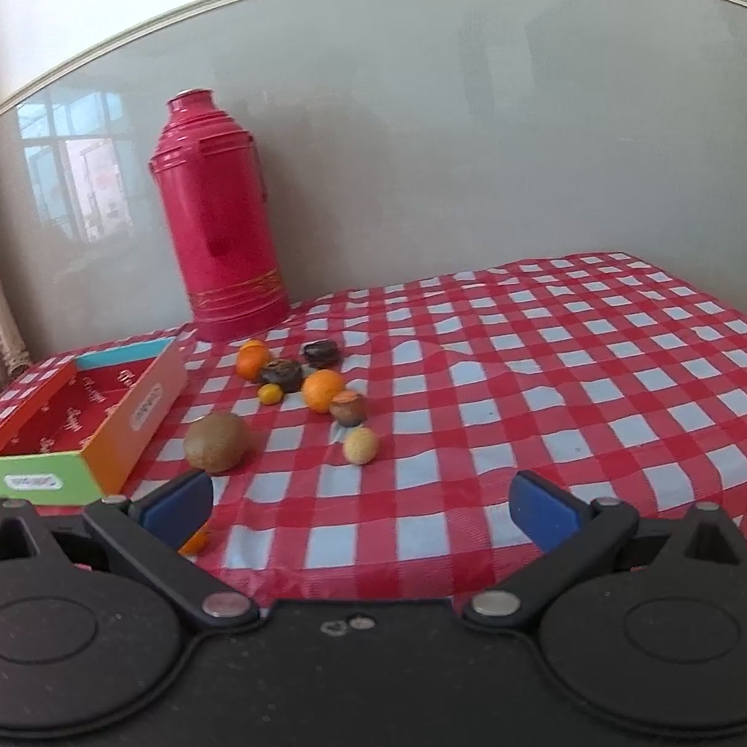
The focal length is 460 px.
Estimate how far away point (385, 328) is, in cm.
55.9
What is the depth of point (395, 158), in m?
0.657
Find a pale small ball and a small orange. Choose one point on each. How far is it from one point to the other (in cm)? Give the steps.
Pale small ball: at (362, 440), depth: about 32.7 cm
Small orange: at (320, 387), depth: about 39.4 cm
Gap across the image: about 5.0 cm
Depth gap = 39.4 - 32.7 = 6.7 cm
Total distance = sqrt(gap across the image^2 + depth gap^2) = sqrt(5.0^2 + 6.7^2) = 8.4 cm
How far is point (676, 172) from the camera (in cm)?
62.8
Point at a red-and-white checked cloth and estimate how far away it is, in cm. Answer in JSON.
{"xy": [597, 373], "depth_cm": 37.4}
